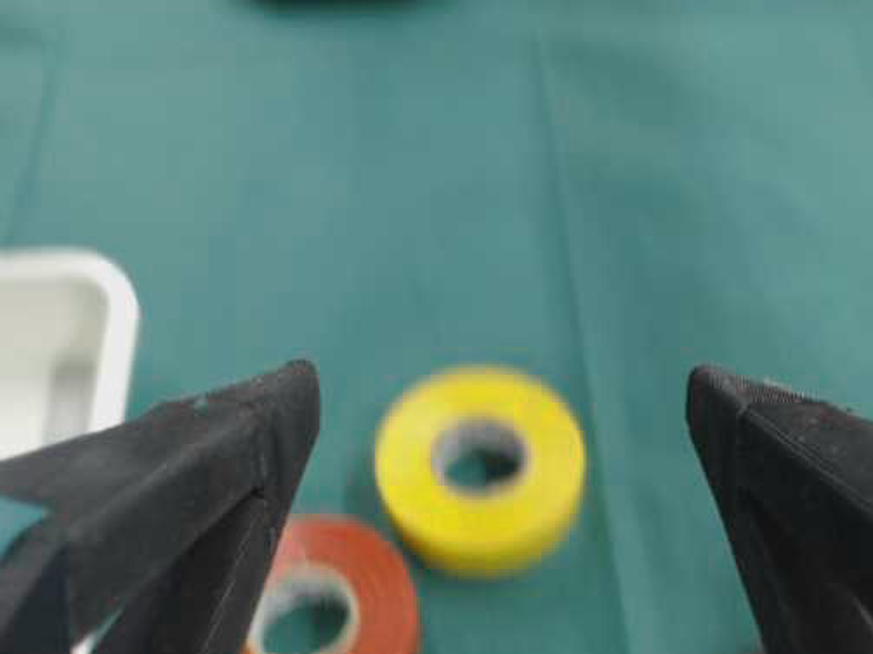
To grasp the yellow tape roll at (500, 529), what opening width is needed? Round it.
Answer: 7 centimetres
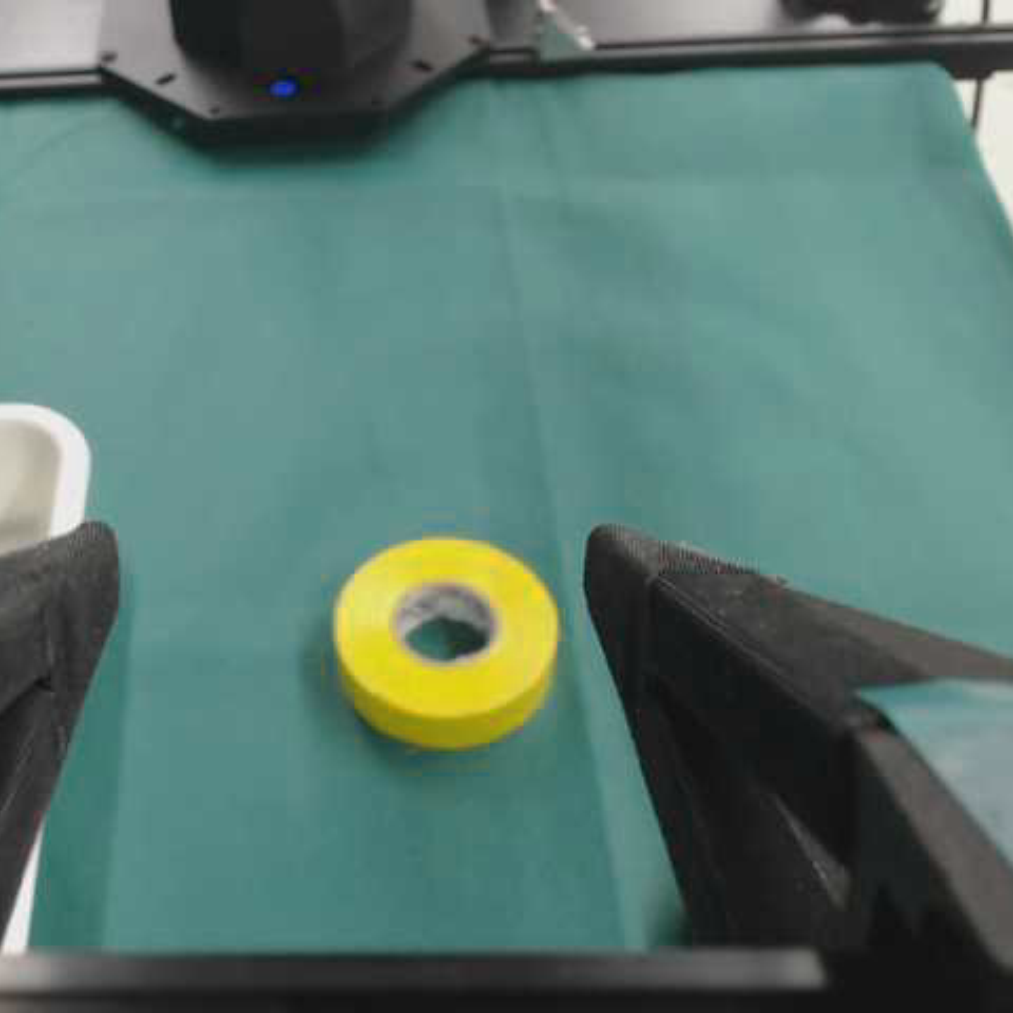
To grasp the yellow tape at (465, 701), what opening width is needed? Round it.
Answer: 7 centimetres
